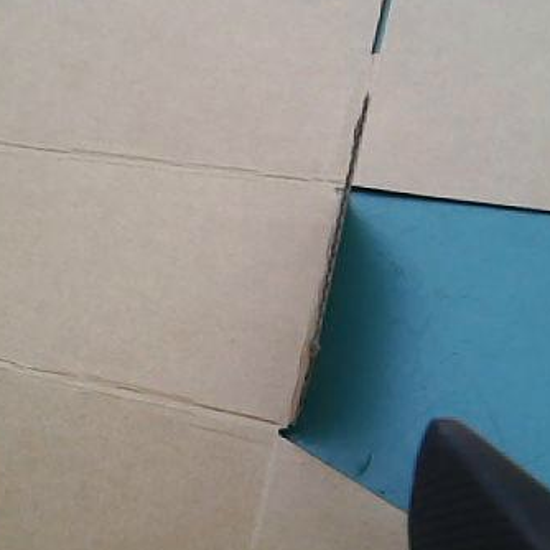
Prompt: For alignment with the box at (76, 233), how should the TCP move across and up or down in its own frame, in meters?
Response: The gripper should go 0.049 m to the left and 0.039 m down.

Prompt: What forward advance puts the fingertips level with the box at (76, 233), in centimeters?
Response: About 22.4 cm, forward only.

